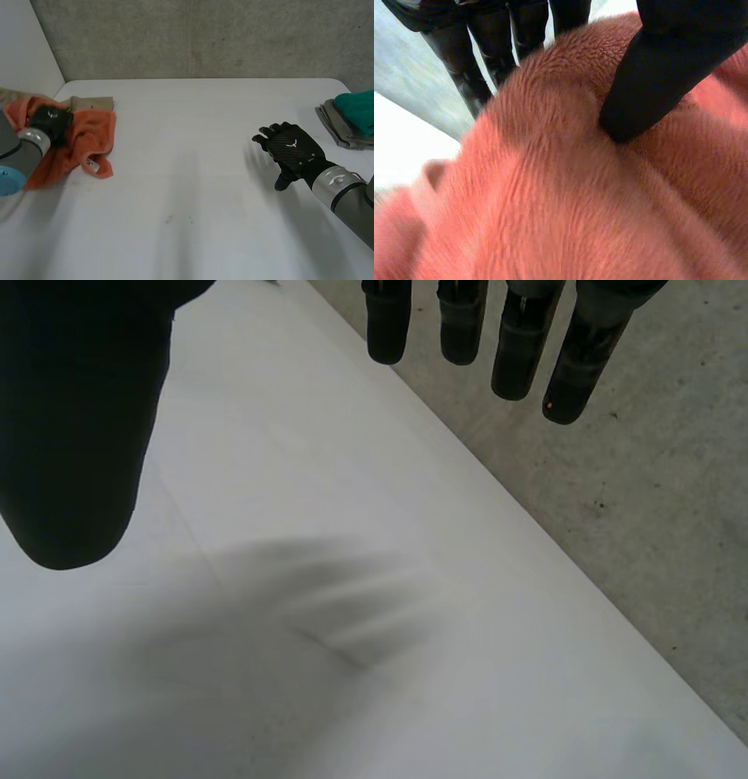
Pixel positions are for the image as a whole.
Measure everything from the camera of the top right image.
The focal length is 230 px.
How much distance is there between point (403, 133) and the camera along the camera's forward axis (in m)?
0.44

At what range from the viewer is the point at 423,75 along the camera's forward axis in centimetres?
49.5

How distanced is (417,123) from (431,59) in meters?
0.14

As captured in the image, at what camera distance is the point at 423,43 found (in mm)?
478

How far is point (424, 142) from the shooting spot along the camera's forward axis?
468mm

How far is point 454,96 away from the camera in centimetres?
52.8

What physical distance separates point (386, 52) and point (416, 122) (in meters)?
0.15

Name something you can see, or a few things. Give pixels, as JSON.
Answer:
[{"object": "orange towel", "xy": [550, 204]}]

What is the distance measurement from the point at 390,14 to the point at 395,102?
173mm

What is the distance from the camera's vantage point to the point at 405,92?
0.50 m

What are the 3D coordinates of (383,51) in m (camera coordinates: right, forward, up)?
(-0.361, 0.461, 0.184)

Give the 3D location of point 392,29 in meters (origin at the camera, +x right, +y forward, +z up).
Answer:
(-0.337, 0.453, 0.225)

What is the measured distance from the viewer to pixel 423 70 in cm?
49.3

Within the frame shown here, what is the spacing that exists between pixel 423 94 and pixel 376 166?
21.4 centimetres

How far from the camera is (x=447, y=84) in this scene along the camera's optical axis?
515 millimetres
